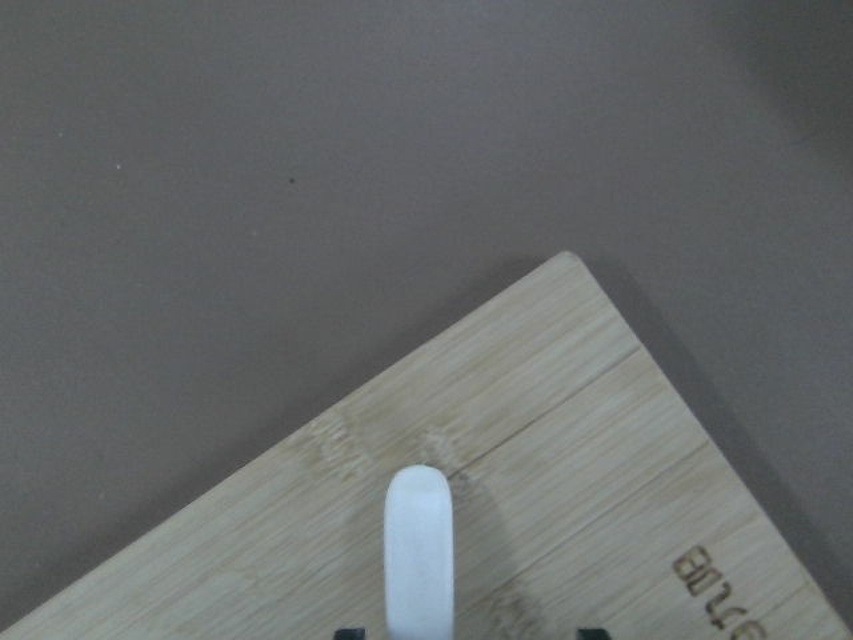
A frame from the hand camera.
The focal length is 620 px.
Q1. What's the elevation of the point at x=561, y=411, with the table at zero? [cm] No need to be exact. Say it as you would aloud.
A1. two centimetres

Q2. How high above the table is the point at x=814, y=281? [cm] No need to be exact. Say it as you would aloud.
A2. zero centimetres

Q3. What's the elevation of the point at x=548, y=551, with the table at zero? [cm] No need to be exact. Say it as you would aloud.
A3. two centimetres

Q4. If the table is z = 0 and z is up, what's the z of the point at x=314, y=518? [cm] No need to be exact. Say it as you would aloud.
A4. two centimetres

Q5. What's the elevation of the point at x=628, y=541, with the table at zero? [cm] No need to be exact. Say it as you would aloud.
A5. two centimetres

